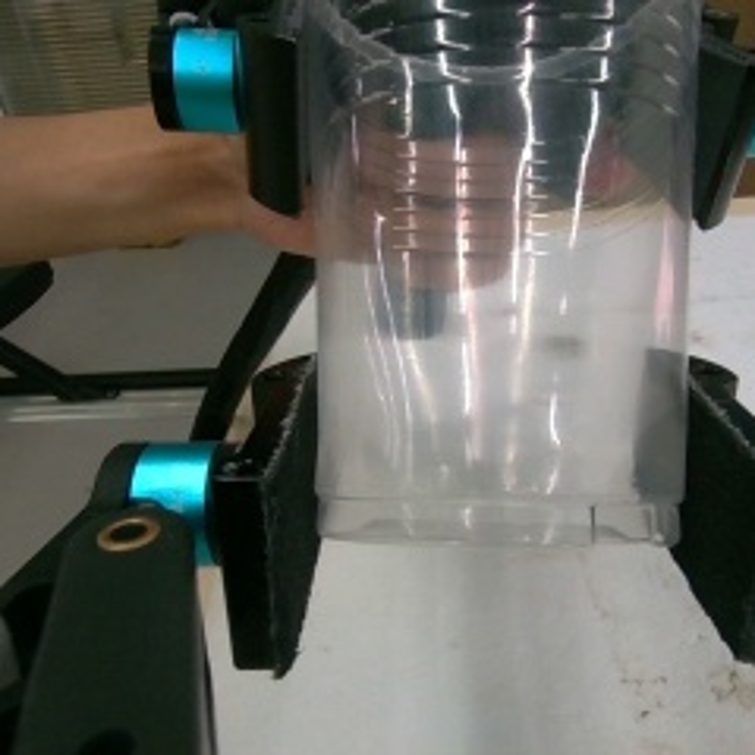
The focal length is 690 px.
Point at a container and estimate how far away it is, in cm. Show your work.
Position in the image: (501, 111)
Edges: (319, 272), (684, 272)
Span in the image = 684 - 319 = 365 px
True span ~ 4.7 cm
Depth = focal length * true span / span in the image = 690 * 4.7 / 365 = 8.9 cm
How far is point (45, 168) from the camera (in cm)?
28.1
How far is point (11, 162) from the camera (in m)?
0.285
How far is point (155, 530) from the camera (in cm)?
6.9
